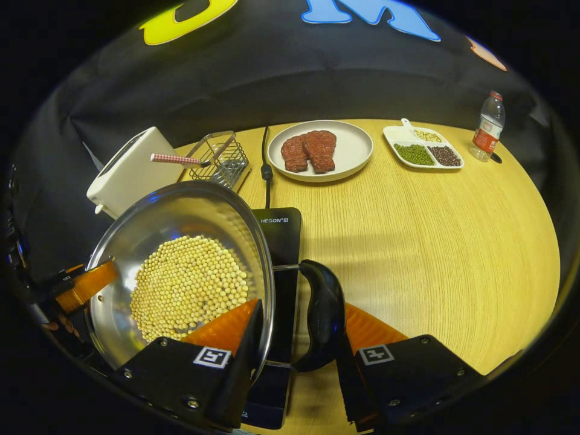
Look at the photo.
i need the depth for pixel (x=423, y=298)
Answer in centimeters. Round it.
roughly 17 cm
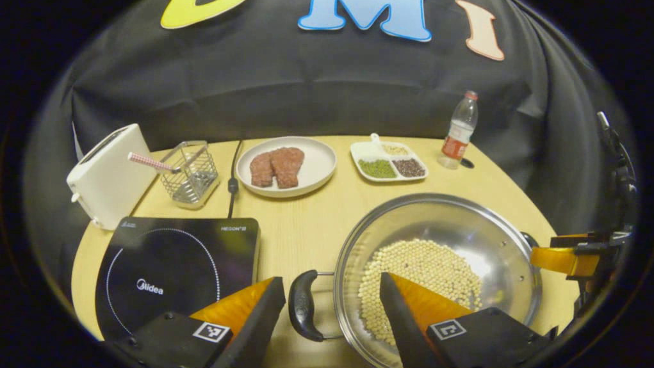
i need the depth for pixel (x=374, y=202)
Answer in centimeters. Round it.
roughly 36 cm
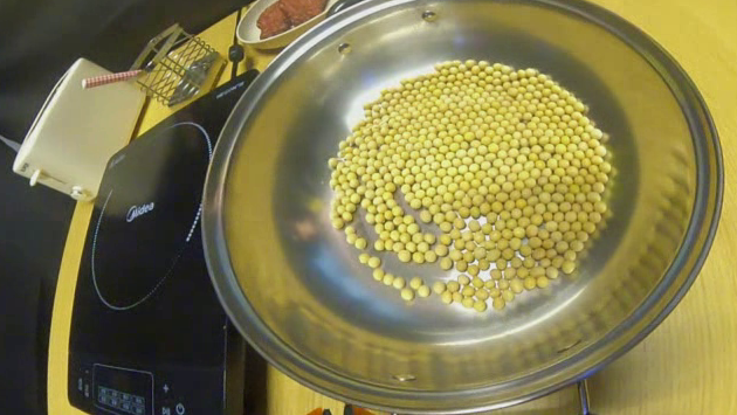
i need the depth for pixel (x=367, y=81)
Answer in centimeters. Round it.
roughly 26 cm
